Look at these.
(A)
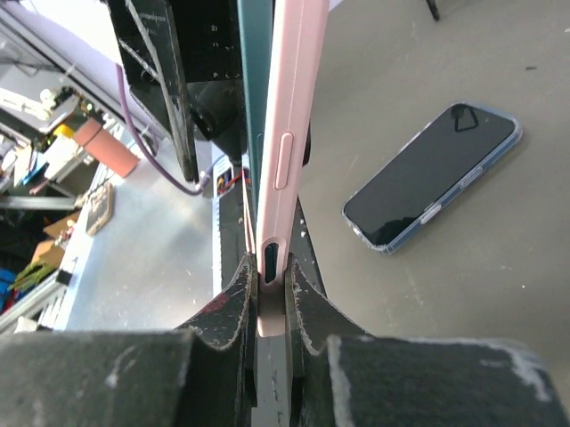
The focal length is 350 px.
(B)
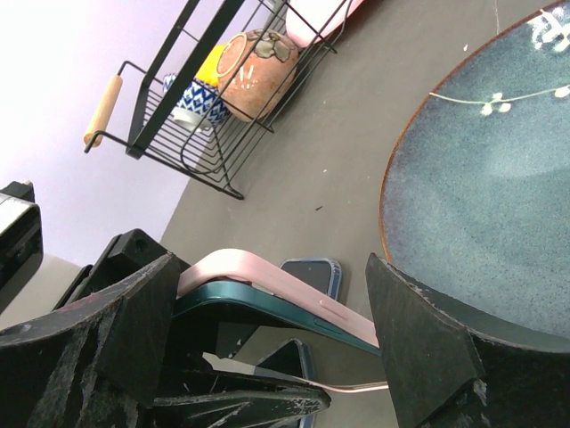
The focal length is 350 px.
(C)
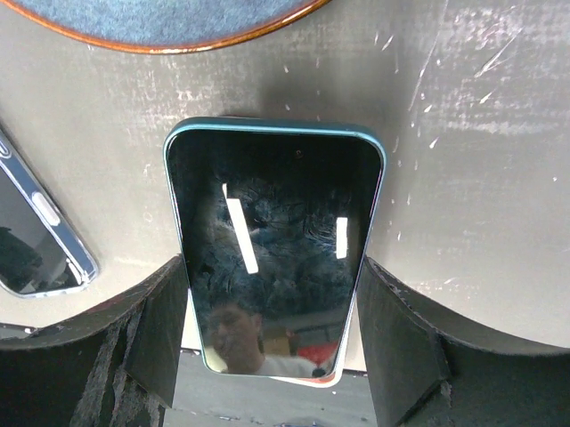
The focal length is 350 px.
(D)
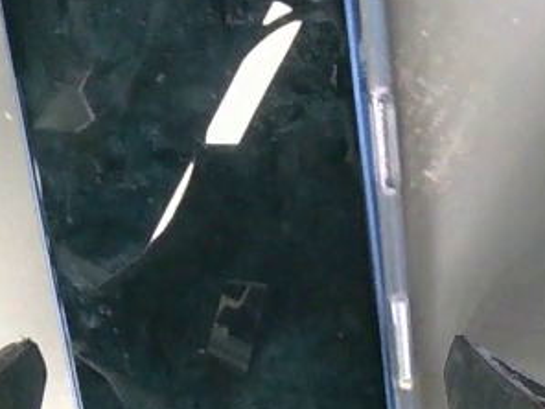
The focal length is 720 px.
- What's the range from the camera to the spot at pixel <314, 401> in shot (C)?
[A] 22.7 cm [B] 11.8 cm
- [A] 22.7 cm
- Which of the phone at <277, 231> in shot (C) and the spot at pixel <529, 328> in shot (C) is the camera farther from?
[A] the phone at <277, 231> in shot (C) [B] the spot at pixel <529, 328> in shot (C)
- [B] the spot at pixel <529, 328> in shot (C)
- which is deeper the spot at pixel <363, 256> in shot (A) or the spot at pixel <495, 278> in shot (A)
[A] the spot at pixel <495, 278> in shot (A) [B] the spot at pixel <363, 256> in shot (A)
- [B] the spot at pixel <363, 256> in shot (A)
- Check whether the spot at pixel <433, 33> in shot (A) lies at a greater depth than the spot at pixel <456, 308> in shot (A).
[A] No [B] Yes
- [B] Yes
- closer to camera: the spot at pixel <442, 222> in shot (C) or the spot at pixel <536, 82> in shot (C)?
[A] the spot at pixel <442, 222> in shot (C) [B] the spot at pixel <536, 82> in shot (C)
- [B] the spot at pixel <536, 82> in shot (C)
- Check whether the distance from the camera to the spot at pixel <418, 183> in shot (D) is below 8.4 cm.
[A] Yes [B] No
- [B] No
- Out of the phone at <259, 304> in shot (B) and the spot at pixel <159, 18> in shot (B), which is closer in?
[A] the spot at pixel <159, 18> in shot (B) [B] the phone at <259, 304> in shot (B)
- [B] the phone at <259, 304> in shot (B)
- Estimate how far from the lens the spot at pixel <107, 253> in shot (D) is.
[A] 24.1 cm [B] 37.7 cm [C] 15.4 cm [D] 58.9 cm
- [C] 15.4 cm
